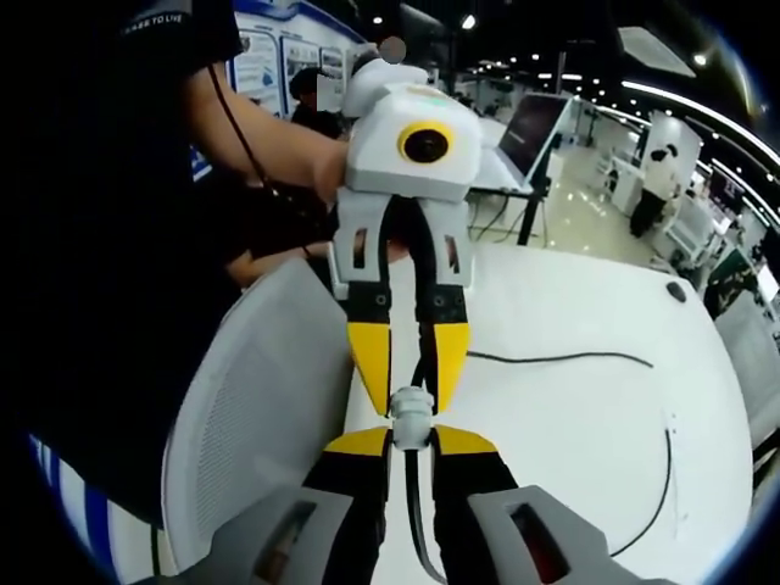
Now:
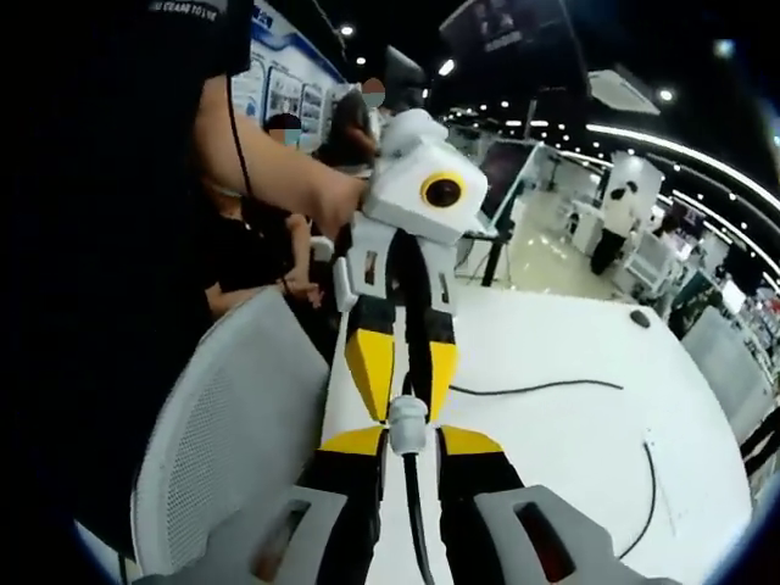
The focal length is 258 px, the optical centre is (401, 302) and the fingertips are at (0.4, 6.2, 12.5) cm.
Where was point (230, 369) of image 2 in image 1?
[256, 345]
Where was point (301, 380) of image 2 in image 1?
[330, 346]
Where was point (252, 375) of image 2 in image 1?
[279, 347]
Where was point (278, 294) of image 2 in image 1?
[302, 260]
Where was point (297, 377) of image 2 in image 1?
[327, 343]
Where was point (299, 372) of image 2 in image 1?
[328, 338]
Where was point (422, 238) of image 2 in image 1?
[423, 199]
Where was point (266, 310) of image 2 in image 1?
[289, 279]
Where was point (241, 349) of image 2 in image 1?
[266, 323]
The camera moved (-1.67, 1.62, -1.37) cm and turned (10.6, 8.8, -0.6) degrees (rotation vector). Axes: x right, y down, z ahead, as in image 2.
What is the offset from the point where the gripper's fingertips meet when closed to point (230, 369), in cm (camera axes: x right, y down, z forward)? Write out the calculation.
Same point in image 1: (256, 345)
Lens distortion: too large to triangulate
Depth by eye ≈ 23.3 cm
Right of the camera ≈ -18.8 cm
Down from the camera ≈ 7.4 cm
Offset = (right, down, depth) − fingertips = (-18.8, 7.4, 23.3) − (0.4, 6.2, 12.5) = (-19.2, 1.2, 10.8) cm
If I closed now, would that point be between the fingertips? no
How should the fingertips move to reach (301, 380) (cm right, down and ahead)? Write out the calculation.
Same point in image 1: (330, 346)
Lens distortion: too large to triangulate
Depth by eye ≈ 34.0 cm
Right of the camera ≈ -14.3 cm
Down from the camera ≈ 11.2 cm
Offset = (right, down, depth) − fingertips = (-14.3, 11.2, 34.0) − (0.4, 6.2, 12.5) = (-14.7, 5.0, 21.5) cm
If I closed now, would that point be between the fingertips? no
